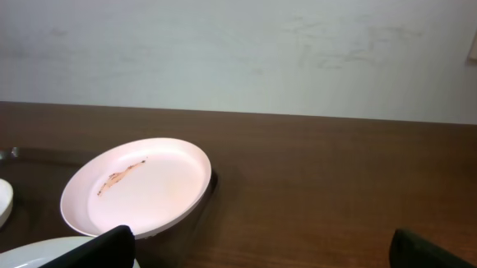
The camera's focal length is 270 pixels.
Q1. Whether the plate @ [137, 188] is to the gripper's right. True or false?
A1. false

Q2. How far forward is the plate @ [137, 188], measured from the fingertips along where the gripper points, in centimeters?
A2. 23.7 cm

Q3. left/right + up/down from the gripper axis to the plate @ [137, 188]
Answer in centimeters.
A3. left 17.3 cm / down 14.1 cm

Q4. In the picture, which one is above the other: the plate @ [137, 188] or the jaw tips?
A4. the plate @ [137, 188]

